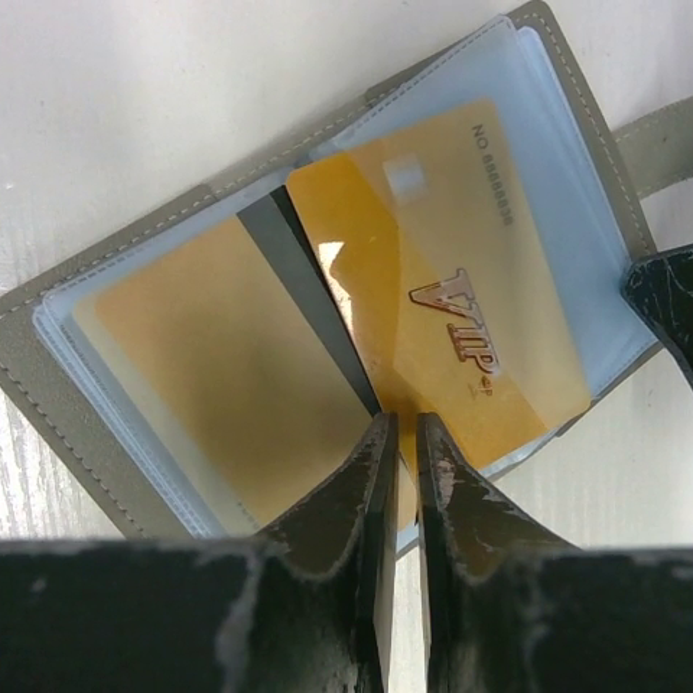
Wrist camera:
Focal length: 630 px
Q: Which vertical direction in the image is the gold card at column 199, row 332 from the tan-orange credit card at column 412, row 208? Answer up or down.
A: down
Q: To reach the gold card at column 199, row 332, which way would the tan-orange credit card at column 412, row 208 need to slide across the image, right or left?
A: left
